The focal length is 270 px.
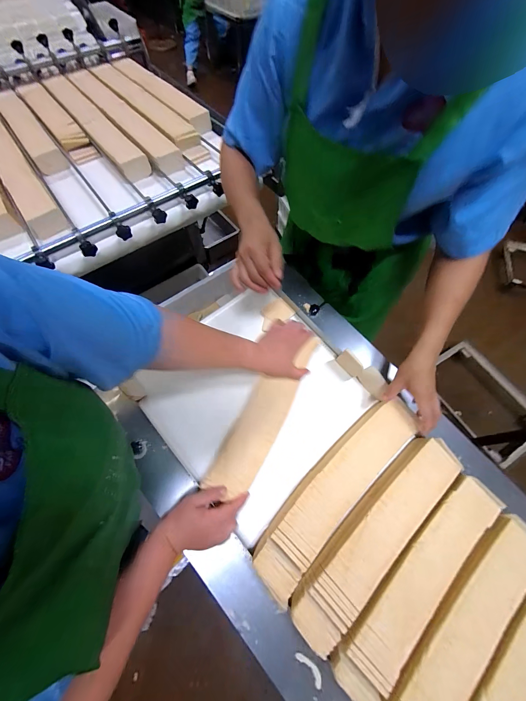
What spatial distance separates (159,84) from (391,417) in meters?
1.086

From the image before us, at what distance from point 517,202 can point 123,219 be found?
29.83 inches

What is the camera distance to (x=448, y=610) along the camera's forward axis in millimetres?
425

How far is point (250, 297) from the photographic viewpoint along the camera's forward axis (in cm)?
64.3

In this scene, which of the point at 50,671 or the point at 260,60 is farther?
the point at 260,60

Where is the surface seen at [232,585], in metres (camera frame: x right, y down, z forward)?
(-0.051, 0.397, 0.459)

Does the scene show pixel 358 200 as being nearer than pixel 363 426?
Yes

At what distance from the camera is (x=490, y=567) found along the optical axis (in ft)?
1.475

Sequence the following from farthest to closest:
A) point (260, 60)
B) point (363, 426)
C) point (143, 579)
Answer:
1. point (363, 426)
2. point (260, 60)
3. point (143, 579)

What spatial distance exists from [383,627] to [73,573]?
443 mm

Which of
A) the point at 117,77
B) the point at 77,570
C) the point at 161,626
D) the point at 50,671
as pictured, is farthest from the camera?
the point at 161,626

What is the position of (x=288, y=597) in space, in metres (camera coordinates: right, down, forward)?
(0.038, 0.376, 0.414)

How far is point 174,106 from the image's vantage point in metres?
0.789

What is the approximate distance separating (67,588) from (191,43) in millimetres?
2826

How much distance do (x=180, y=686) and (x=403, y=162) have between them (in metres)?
1.641

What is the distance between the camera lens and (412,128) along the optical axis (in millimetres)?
341

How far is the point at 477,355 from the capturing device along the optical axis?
1.474m

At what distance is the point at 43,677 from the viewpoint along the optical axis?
0.648 feet

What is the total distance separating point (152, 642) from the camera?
3.295ft

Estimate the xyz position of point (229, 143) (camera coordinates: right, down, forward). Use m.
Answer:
(-0.063, -0.384, 0.503)

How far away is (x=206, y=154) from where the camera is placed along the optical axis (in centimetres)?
76.4

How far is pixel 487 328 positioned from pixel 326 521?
1793 mm

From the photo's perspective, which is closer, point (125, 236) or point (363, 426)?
point (363, 426)
